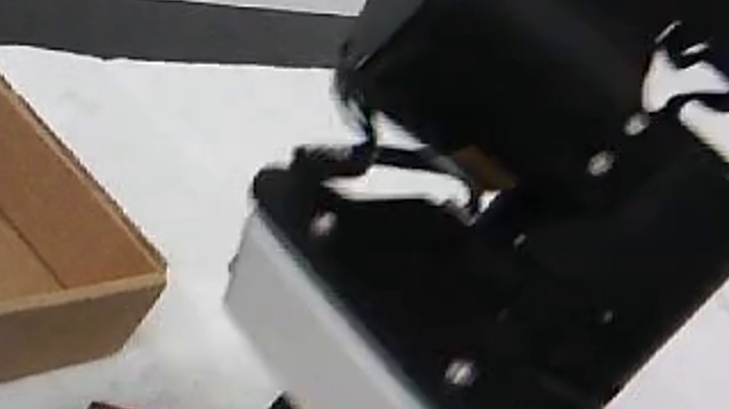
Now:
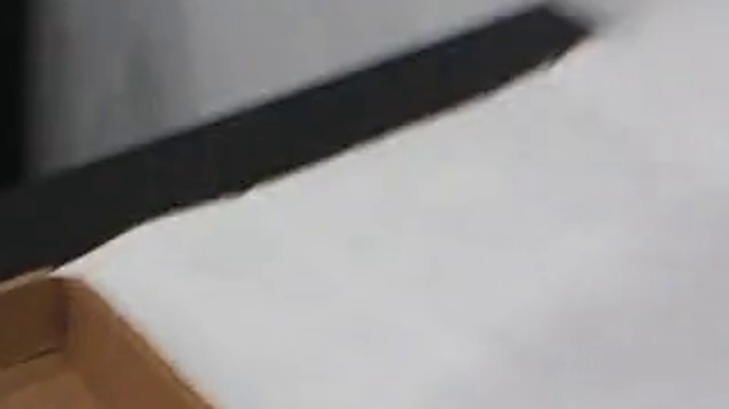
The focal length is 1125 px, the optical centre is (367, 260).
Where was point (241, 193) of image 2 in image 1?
[107, 59]
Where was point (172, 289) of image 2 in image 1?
[42, 109]
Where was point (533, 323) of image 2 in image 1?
hidden
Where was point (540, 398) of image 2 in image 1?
hidden
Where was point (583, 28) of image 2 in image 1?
hidden
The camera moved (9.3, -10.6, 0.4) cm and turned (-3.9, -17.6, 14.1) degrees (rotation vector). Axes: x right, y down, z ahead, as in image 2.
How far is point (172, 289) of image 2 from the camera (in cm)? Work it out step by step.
In image 1: (42, 109)
Lens distortion: small
Without the rotation = (42, 109) rotated by (3.9, 17.6, -14.1) degrees = (357, 78)
Parallax in y = 78 − 289 = -211 px
Pixels from centre = 78 − 260 = -182 px
Depth = (focal length × move down − pixels from centre × move ahead) ÷ parallax = (1125 × (-10.6) − (-182) × 0.4) ÷ (-211) = (-11925 − (-72.8)) ÷ (-211) = -11852.2 ÷ (-211) = 56.2 cm
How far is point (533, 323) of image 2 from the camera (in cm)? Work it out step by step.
In image 1: hidden, so can't triangulate
Depth by eye ≈ 58.5 cm
